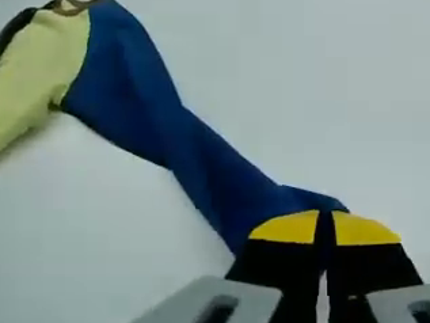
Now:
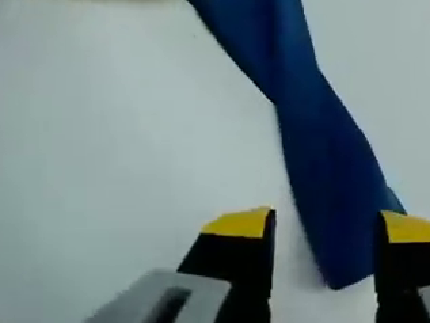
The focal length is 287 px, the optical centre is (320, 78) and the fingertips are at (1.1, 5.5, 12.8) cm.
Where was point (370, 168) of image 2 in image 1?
[258, 179]
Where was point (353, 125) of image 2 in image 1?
[229, 149]
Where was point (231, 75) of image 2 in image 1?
[126, 163]
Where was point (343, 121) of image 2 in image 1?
[219, 150]
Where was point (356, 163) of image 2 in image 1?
[241, 182]
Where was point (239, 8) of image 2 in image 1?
[106, 94]
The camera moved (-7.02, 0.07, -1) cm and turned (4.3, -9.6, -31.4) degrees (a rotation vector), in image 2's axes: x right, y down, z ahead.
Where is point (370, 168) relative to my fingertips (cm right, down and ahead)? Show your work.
In image 1: (258, 179)
Lens distortion: too large to triangulate
Depth ≈ 18.4 cm
Right of the camera ≈ 3.4 cm
Down from the camera ≈ 6.1 cm
Offset = (right, down, depth) − fingertips = (3.4, 6.1, 18.4) − (1.1, 5.5, 12.8) = (2.3, 0.6, 5.6) cm
Between the fingers? no
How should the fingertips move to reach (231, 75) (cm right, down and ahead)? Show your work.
In image 1: (126, 163)
Lens distortion: too large to triangulate
Depth ≈ 21.0 cm
Right of the camera ≈ -6.8 cm
Down from the camera ≈ -0.2 cm
Offset = (right, down, depth) − fingertips = (-6.8, -0.2, 21.0) − (1.1, 5.5, 12.8) = (-7.9, -5.7, 8.2) cm
Between the fingers? no
